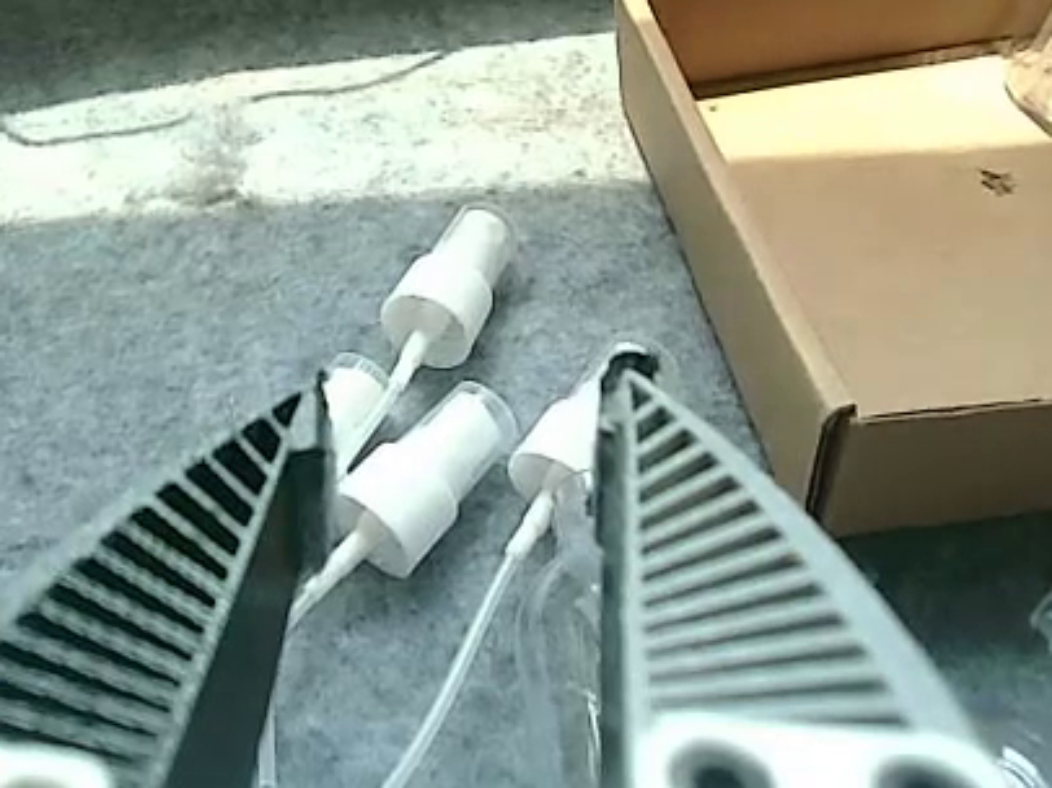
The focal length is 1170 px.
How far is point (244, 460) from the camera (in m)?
0.119
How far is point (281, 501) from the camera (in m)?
0.117
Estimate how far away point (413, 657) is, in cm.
23.0
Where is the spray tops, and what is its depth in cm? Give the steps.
Position in the image: (426, 483)
Edge pixels: (365, 540), (493, 393)
Span in pixels = sqrt((493 - 365)^2 + (540 - 393)^2) = 195 px
Real span ≈ 4.3 cm
Distance from the camera = focal length * real span / span in pixels = 1170 * 4.3 / 195 = 25.8 cm
